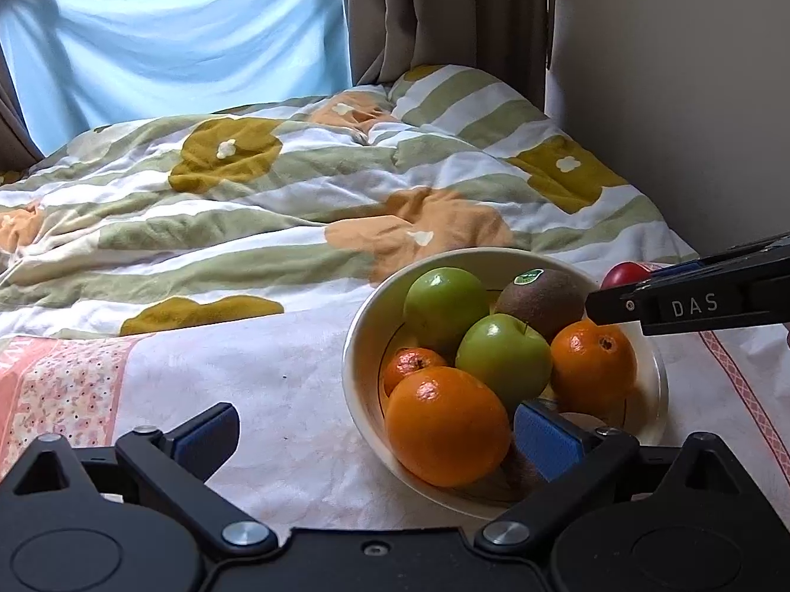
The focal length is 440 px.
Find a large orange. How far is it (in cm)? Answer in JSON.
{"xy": [445, 426], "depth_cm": 18.8}
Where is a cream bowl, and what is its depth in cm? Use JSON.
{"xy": [363, 322], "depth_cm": 27.4}
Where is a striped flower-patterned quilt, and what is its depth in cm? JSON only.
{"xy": [265, 204], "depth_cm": 75.2}
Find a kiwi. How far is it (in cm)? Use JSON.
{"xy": [546, 296], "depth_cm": 26.8}
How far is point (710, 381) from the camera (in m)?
0.260
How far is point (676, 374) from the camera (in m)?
0.269
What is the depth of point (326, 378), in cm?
28.6
